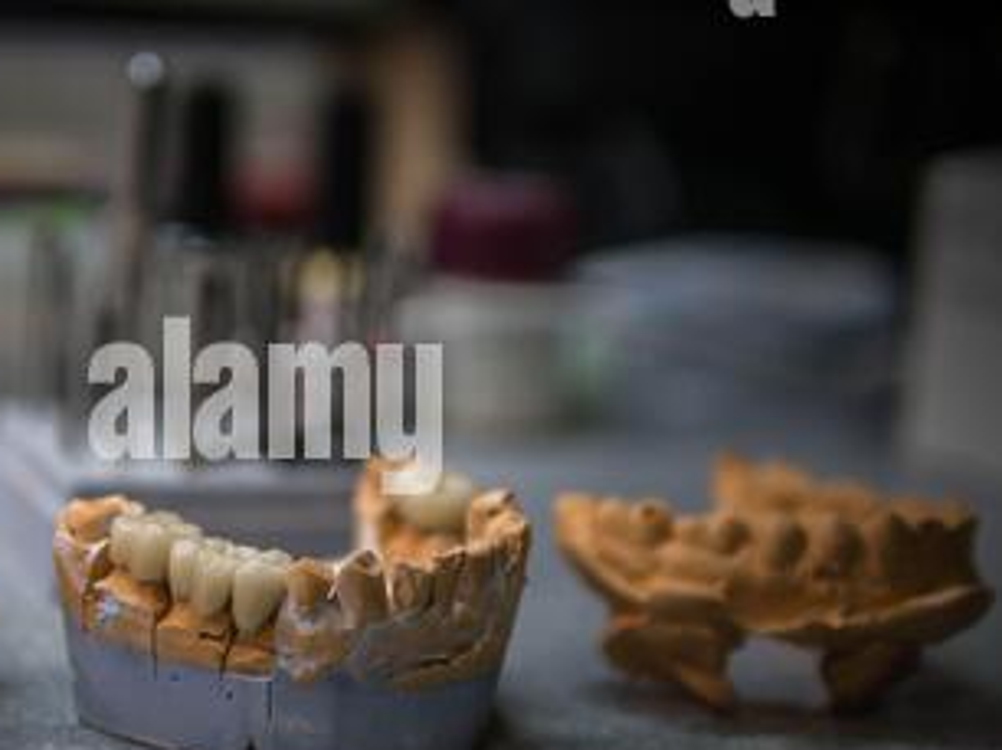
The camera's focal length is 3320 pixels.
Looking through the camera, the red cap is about 0.850 m away.
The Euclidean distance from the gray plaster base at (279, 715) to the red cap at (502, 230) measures 0.345 m.
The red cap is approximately 0.036 m in width.
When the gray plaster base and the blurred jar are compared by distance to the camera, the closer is the gray plaster base.
